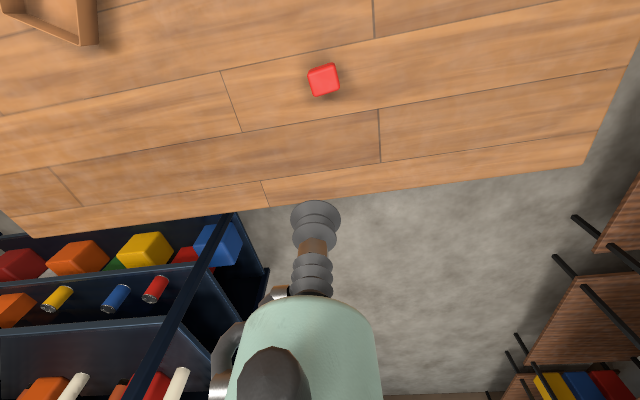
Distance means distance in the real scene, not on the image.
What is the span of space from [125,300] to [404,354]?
114.49 inches

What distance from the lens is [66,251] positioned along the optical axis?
6.020ft

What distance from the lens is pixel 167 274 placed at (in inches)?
52.91

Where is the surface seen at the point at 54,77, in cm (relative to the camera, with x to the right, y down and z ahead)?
(-59.3, -27.4, 56.6)

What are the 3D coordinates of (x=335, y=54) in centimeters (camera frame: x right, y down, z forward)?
(3.2, -30.2, 52.5)

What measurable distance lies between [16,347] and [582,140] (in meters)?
2.348

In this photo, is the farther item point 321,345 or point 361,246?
point 361,246

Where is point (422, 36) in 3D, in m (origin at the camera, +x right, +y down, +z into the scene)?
(0.204, -0.325, 0.503)

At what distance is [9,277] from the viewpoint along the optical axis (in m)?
1.857

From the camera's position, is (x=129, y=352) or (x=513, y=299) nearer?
(x=129, y=352)

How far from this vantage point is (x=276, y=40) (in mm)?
514

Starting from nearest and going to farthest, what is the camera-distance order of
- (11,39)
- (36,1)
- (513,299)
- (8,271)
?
(36,1) → (11,39) → (8,271) → (513,299)

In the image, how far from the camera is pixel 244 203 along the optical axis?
0.754 metres

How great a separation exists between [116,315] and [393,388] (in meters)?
3.642

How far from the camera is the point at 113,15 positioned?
49.7 cm

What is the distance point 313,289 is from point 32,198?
110.0 centimetres

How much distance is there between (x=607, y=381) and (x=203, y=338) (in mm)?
3652

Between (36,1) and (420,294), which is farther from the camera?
(420,294)

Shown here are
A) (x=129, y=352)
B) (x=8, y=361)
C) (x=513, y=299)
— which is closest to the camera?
(x=129, y=352)

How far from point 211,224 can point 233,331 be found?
6.104 ft

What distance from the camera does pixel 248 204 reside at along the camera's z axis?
29.75 inches

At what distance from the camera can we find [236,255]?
1749mm

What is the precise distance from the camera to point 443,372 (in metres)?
3.260
